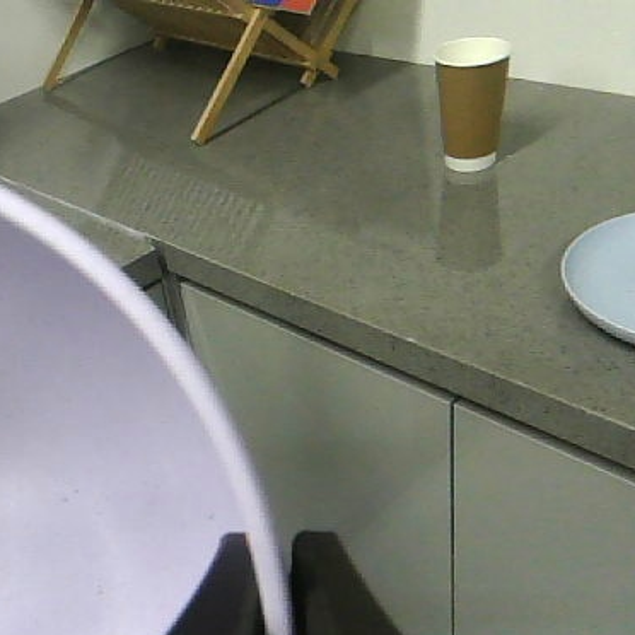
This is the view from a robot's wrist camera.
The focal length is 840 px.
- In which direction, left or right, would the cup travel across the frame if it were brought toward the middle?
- Left
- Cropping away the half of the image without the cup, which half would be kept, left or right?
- Right
